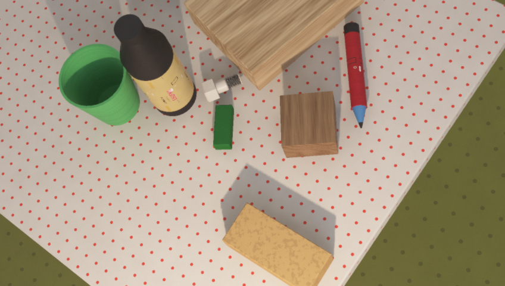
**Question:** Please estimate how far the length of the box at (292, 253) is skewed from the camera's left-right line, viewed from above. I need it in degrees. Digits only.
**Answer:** 34

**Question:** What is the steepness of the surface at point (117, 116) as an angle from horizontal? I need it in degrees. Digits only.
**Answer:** 82

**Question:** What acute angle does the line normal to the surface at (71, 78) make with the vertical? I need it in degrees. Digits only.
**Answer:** 82

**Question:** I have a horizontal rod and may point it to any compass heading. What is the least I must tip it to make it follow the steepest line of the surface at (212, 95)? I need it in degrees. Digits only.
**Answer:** 60

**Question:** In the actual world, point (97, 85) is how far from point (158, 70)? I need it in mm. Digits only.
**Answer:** 151

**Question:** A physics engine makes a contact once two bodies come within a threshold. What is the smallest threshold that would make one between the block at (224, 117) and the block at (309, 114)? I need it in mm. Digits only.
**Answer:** 61

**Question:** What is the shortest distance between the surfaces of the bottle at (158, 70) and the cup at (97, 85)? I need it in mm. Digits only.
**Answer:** 5

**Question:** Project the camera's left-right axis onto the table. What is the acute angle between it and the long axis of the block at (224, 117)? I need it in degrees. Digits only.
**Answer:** 88

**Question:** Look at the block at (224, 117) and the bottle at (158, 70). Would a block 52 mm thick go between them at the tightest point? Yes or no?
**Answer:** no

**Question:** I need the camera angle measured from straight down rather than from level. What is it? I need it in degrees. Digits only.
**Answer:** 22

